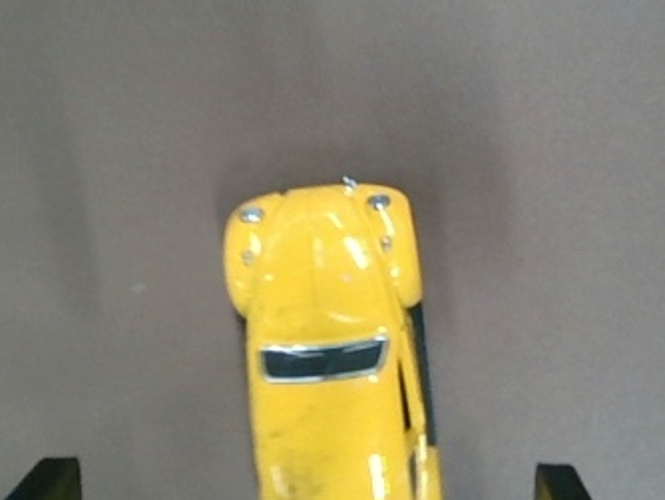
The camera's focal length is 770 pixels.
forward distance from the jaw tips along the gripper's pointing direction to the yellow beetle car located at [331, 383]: 14 millimetres.
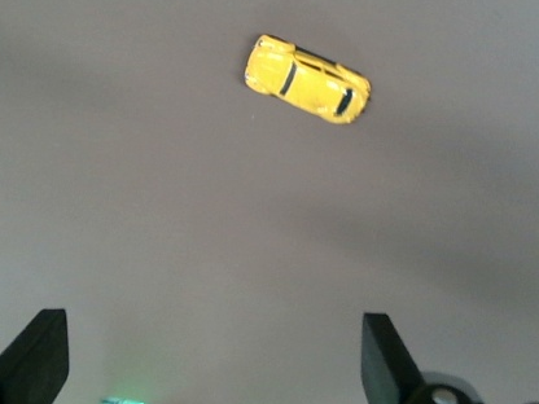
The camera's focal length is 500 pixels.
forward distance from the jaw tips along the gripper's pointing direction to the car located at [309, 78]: 252 millimetres.
